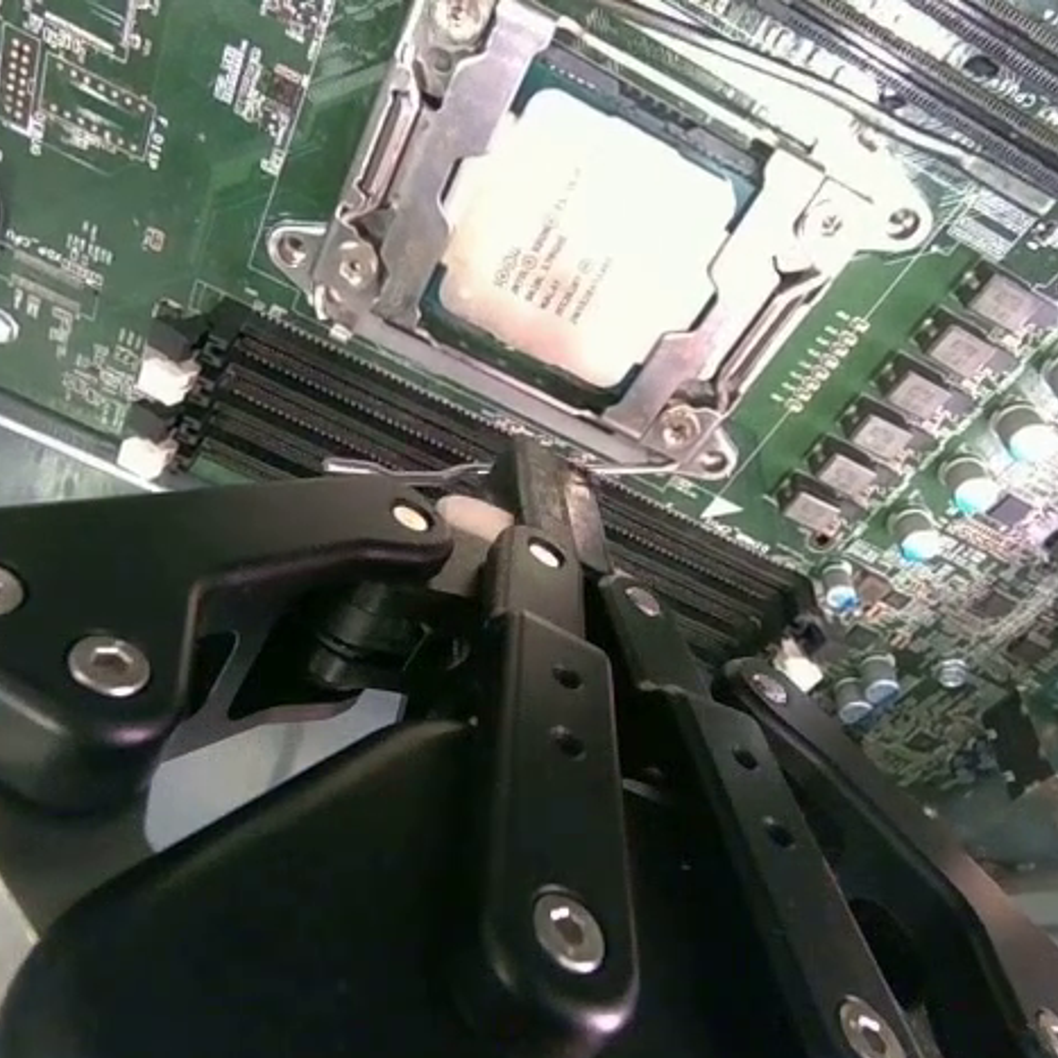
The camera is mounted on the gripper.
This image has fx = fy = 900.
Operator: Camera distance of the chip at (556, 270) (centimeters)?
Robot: 16.0
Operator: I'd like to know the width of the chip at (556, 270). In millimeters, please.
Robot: 49
